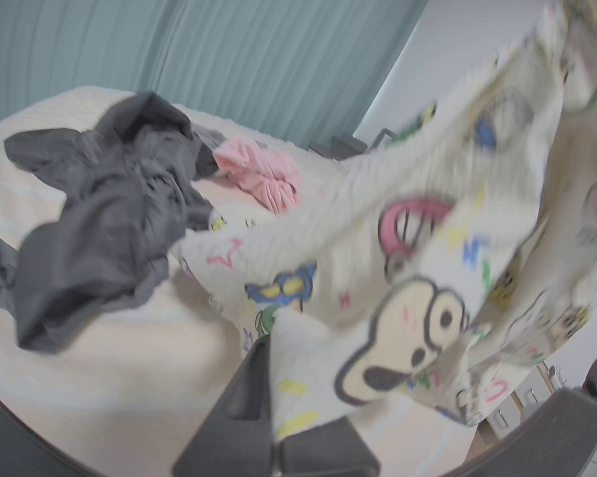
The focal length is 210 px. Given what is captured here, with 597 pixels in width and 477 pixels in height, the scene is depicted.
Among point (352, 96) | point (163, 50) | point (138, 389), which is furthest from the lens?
point (352, 96)

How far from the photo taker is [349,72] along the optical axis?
138.1 cm

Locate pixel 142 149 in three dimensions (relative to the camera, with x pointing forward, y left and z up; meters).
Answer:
(0.180, 0.172, 0.099)

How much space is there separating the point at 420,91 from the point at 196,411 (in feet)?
6.800

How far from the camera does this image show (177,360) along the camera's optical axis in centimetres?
13.3

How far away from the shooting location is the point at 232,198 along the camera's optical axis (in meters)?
0.370

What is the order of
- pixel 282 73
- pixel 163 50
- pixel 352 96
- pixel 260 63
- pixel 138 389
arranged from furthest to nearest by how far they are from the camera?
1. pixel 352 96
2. pixel 282 73
3. pixel 260 63
4. pixel 163 50
5. pixel 138 389

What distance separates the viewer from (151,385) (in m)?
0.108

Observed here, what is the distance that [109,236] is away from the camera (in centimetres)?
11.4

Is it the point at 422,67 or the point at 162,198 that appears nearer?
the point at 162,198

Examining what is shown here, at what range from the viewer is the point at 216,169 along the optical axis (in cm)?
37.0

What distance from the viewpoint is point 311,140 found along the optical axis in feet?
5.748

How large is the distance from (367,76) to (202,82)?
135.9 centimetres

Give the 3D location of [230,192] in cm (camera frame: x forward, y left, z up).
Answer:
(38.5, 13.2, 9.0)

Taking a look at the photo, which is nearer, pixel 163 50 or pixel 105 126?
pixel 105 126

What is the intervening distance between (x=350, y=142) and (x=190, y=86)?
136.8 cm

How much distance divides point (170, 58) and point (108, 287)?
139.2 cm

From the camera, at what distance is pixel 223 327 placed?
178 mm

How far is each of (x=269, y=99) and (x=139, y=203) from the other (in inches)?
58.12

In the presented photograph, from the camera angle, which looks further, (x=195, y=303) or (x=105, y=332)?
(x=195, y=303)

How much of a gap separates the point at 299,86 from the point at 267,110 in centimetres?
30.2

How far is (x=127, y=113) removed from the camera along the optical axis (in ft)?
0.478

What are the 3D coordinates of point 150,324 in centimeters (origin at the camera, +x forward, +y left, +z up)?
(14.1, 12.1, -7.4)
